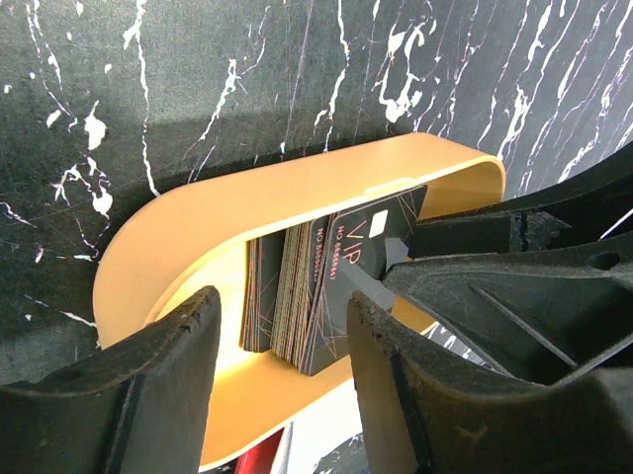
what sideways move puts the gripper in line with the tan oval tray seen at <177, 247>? About 1.1in left.
